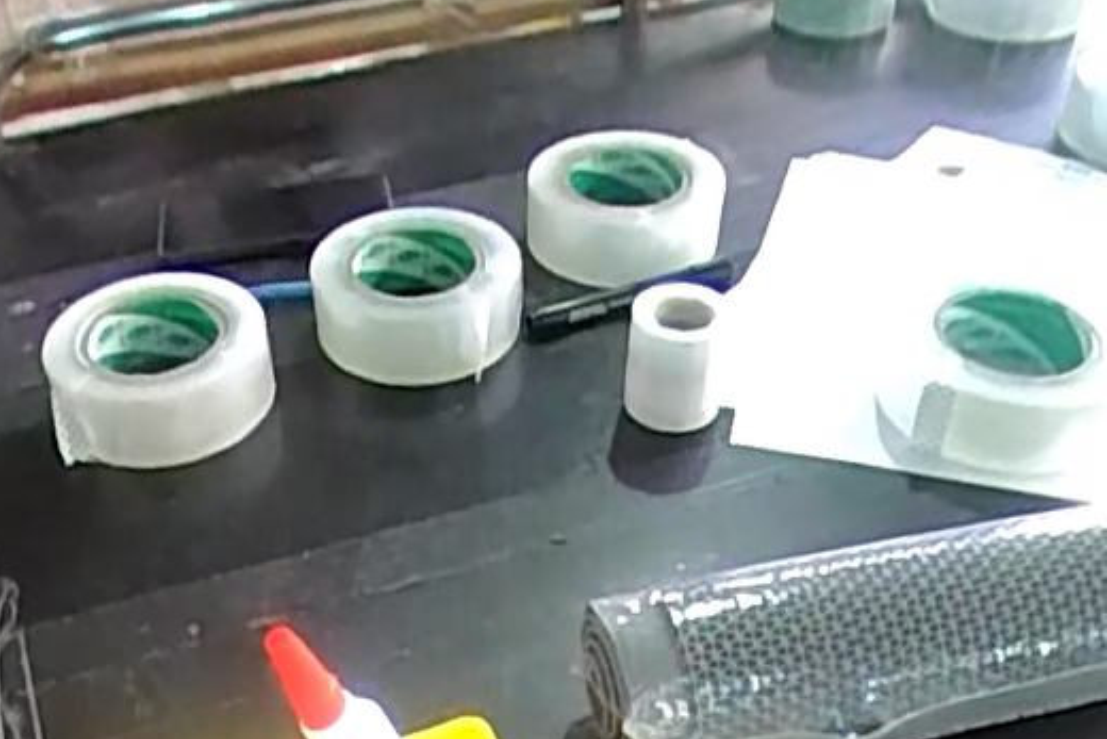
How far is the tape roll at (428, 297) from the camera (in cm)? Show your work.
Endpoints: (311, 294), (523, 294)
Actual size ≈ 12.9 cm
Apparent size = 523 - 311 = 212 px
Focal length ≈ 1240 px
Distance from the camera = focal length * actual size / apparent size = 1240 * 12.9 / 212 = 75.5 cm
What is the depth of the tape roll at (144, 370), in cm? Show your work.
Endpoints: (42, 368), (274, 368)
Actual size ≈ 13.2 cm
Apparent size = 274 - 42 = 232 px
Distance from the camera = focal length * actual size / apparent size = 1240 * 13.2 / 232 = 70.6 cm
